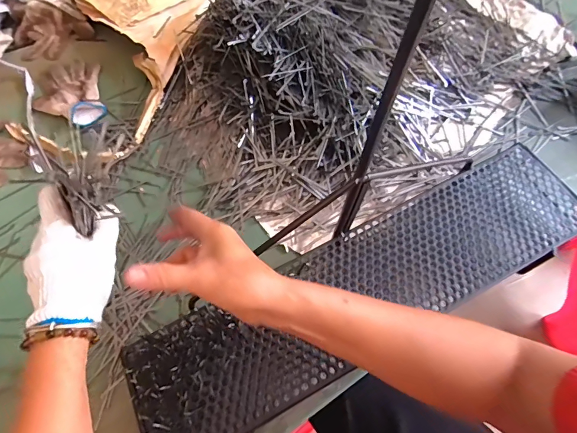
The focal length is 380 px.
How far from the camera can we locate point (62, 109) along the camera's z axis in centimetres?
69.0

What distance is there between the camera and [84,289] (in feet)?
1.05

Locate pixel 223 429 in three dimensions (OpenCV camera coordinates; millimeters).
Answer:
(-72, 230, 426)

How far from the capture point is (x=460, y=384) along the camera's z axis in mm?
325

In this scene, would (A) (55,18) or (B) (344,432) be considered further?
(A) (55,18)

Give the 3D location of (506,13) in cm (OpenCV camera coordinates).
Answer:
(48.8, -45.8, 84.0)

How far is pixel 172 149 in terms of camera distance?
67.8 centimetres

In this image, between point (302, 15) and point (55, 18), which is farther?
point (55, 18)

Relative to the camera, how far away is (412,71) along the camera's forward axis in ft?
2.33

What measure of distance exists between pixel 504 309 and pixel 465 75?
817 millimetres

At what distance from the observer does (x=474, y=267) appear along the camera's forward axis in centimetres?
49.8

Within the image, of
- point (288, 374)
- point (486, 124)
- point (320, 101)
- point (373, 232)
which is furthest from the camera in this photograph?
point (486, 124)

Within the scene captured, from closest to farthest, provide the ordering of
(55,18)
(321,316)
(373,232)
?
(321,316) < (373,232) < (55,18)

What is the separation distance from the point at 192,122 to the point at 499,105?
0.58 m

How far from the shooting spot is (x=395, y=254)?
0.49m

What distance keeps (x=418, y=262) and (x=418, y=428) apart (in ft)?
0.71

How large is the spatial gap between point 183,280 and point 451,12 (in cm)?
87.5

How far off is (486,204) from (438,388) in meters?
0.30

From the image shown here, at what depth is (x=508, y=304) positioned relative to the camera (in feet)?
3.99

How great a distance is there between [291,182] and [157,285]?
14.37 inches

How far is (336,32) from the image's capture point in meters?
0.68

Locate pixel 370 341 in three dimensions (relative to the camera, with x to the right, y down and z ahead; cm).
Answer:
(6.7, 10.2, 32.3)

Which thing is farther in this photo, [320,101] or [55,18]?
[55,18]
